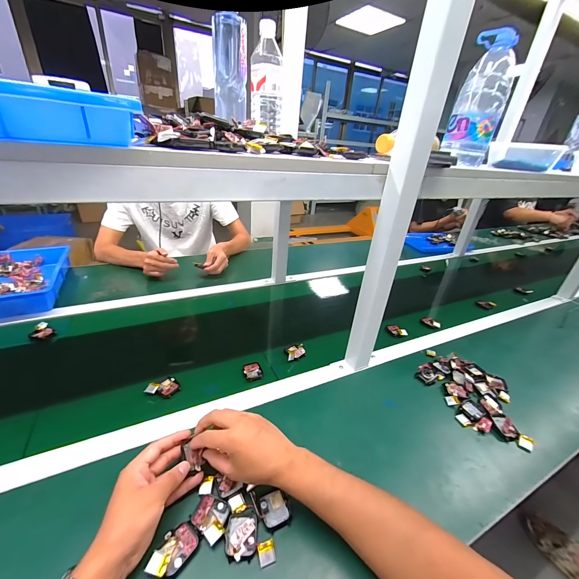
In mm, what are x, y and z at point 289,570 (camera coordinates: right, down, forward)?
(0, 328, 319)

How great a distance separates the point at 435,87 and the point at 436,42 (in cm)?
4.8

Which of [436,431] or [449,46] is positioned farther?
[436,431]

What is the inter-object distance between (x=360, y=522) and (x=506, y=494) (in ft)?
0.840

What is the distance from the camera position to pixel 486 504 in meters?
0.393

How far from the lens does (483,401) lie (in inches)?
20.92

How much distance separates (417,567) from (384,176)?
491 mm

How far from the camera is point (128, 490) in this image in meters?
0.312

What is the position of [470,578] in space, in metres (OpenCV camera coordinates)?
(0.175, 0.279, 0.264)

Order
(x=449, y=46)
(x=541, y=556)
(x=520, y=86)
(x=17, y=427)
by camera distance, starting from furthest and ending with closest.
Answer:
(x=520, y=86) > (x=541, y=556) > (x=17, y=427) > (x=449, y=46)

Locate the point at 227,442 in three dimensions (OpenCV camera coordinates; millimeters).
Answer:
(-78, 192, 344)

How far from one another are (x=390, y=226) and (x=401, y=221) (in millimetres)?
18

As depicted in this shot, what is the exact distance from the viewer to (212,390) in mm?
523

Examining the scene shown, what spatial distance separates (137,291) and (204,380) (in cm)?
48.3

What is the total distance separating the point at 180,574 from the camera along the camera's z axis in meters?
0.308

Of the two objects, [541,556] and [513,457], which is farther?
[541,556]

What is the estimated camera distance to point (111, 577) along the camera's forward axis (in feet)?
0.878

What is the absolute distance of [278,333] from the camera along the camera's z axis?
3.374 feet

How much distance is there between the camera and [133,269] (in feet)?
3.124

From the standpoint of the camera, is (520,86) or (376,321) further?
(520,86)

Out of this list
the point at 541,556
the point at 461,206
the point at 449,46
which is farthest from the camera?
the point at 461,206

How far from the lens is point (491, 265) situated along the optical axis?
6.294 ft

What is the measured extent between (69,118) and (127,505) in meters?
0.397
